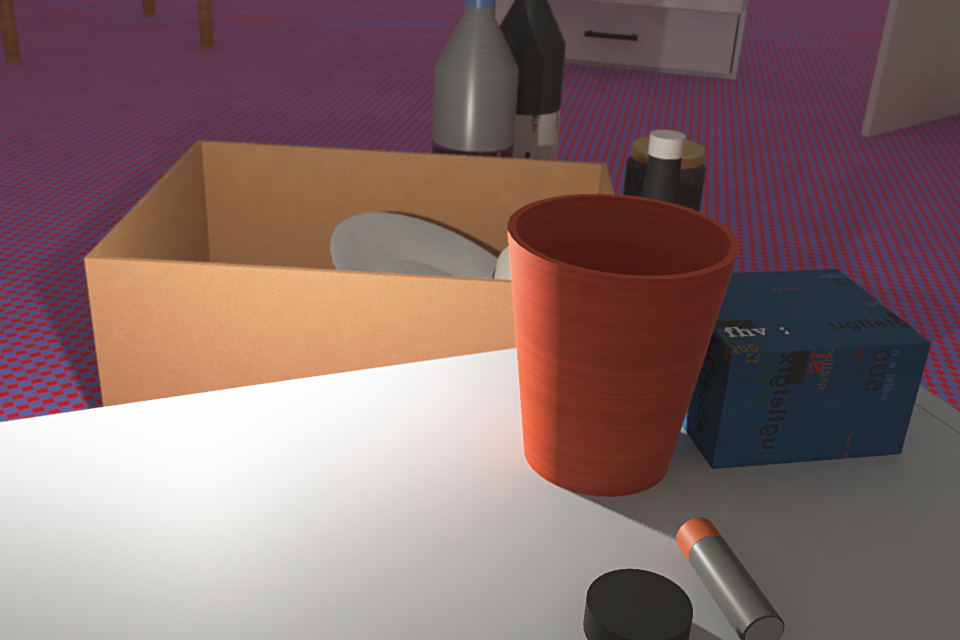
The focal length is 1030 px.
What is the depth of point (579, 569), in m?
0.352
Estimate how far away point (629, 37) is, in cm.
211.3
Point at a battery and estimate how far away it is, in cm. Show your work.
Position in the image: (729, 582)
Edges: (711, 595), (746, 570)
Size in the image = √((746 - 711)² + (595 - 570)²) = 43 px
True size ≈ 1.4 cm
Distance = focal length · true size / size in the image = 1030 · 1.4 / 43 = 33.5 cm
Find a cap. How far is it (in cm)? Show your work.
Position in the image: (636, 607)
Edges: (585, 604), (691, 604)
Size in the image = 691 - 585 = 106 px
True size ≈ 3.3 cm
Distance = focal length · true size / size in the image = 1030 · 3.3 / 106 = 32.1 cm
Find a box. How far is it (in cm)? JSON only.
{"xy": [804, 373], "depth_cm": 39.8}
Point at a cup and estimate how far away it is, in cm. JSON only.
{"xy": [611, 332], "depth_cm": 35.0}
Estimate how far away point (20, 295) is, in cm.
107.0
